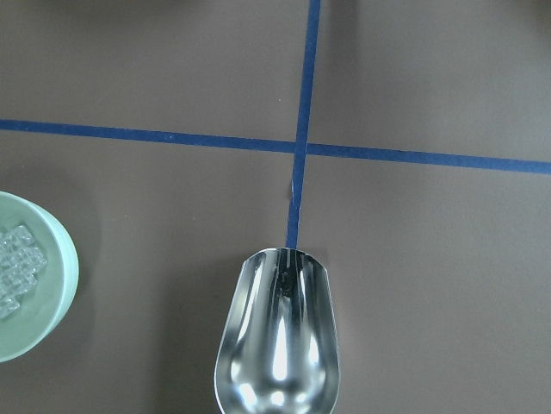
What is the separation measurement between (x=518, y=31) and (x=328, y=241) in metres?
0.247

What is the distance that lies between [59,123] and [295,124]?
0.221 meters

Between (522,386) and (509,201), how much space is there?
0.514ft

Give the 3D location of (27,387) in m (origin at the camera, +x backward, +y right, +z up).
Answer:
(-0.365, -0.229, -0.168)

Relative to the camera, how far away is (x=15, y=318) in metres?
0.359

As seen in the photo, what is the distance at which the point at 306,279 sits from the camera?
0.337m

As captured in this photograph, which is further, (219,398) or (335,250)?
(335,250)

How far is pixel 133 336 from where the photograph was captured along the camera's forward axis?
1.181 ft

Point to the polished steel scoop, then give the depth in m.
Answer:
(277, 345), 0.323 m

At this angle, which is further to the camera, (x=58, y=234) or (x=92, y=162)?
(x=92, y=162)

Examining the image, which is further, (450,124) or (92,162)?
(92,162)

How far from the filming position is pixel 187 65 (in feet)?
1.200

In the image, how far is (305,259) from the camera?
13.51 inches

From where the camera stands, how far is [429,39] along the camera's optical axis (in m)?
0.351

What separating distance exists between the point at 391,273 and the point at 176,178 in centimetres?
20.9

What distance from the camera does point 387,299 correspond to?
34.5 centimetres

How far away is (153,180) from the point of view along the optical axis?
0.364m

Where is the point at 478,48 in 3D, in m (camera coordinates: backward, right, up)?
(-0.347, 0.176, 0.137)
